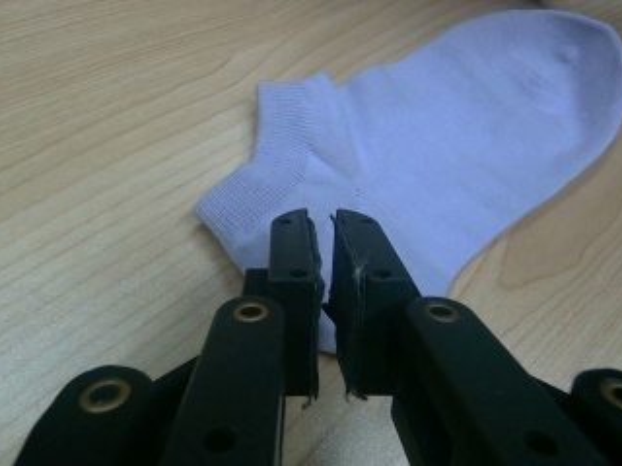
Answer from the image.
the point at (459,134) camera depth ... 16.3 centimetres
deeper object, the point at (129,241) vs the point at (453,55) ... the point at (453,55)
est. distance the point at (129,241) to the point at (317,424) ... 7.3 centimetres
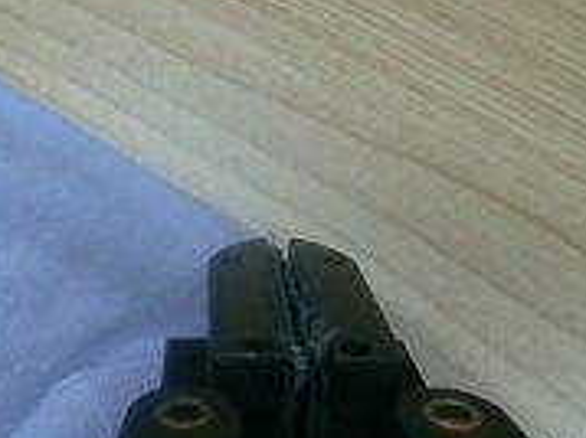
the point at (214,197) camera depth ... 13.3 centimetres
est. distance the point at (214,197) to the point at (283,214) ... 1.3 centimetres
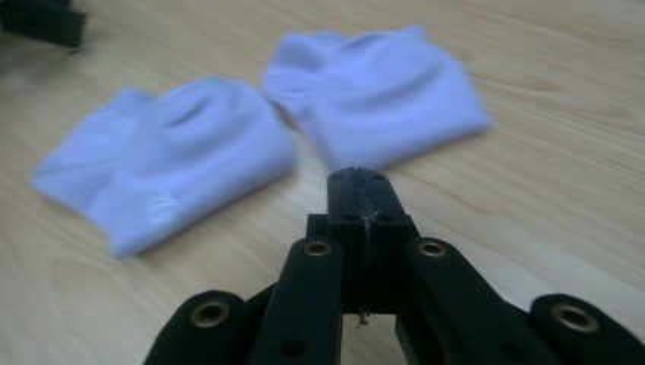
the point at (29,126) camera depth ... 18.7 centimetres
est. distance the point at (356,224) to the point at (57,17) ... 23.9 centimetres
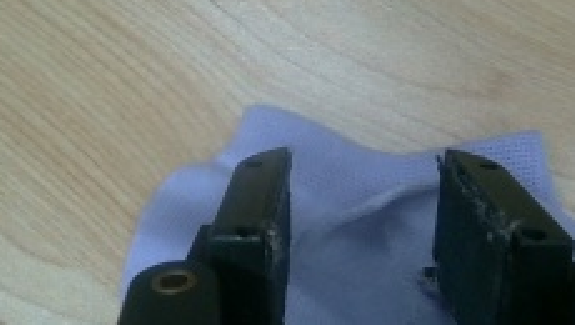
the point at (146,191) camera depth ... 13.5 centimetres
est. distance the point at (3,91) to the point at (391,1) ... 10.6 centimetres
